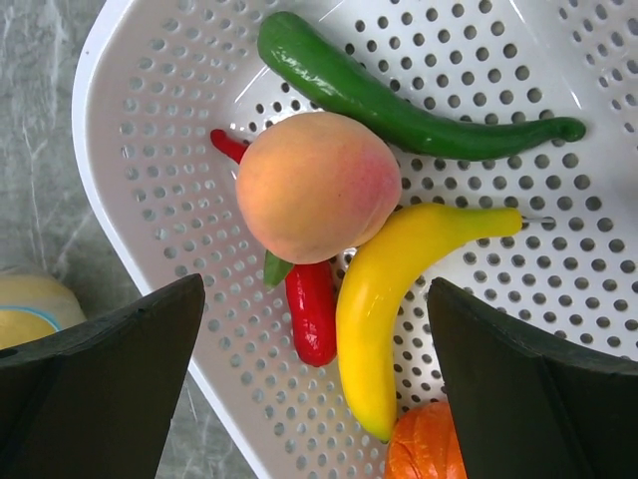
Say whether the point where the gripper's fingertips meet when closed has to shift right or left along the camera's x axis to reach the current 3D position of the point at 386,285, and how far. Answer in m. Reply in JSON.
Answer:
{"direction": "right", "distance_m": 0.036}

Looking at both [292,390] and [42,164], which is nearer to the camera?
[292,390]

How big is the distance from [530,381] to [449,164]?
0.152m

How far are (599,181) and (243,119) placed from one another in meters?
0.196

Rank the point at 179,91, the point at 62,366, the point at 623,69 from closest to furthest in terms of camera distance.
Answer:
the point at 62,366 < the point at 623,69 < the point at 179,91

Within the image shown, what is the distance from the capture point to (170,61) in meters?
0.192

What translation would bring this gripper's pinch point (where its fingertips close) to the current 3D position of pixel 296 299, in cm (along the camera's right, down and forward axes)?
(-1.2, 1.9, 8.3)

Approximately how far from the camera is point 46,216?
0.348 metres

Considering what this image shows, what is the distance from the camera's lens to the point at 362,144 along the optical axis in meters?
0.165

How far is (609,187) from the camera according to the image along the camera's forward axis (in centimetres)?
18.3

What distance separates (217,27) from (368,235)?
125 millimetres

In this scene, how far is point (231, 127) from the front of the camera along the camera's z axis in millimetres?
247

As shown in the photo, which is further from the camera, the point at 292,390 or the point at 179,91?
the point at 292,390

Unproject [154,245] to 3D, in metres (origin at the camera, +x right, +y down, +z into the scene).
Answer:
(-0.091, 0.005, 0.206)

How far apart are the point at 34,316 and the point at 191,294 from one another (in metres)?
0.238

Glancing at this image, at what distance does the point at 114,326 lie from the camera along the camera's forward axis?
9.4 cm

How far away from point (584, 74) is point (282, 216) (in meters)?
0.145

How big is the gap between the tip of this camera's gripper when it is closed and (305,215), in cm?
3.1

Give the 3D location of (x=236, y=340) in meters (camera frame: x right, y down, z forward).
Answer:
(-0.051, 0.059, 0.222)

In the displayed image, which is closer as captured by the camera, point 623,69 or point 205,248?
point 623,69

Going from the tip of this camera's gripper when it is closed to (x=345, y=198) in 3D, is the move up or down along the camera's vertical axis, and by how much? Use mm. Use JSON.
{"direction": "up", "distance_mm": 34}

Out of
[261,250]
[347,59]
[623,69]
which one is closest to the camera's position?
[623,69]

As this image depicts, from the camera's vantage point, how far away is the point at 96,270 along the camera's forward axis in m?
0.344

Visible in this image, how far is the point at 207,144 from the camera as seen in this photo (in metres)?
0.247

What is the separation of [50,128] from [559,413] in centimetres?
38.3

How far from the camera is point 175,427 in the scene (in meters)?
0.366

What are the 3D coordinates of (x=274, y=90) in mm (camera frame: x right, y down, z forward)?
(-31, -87, 231)
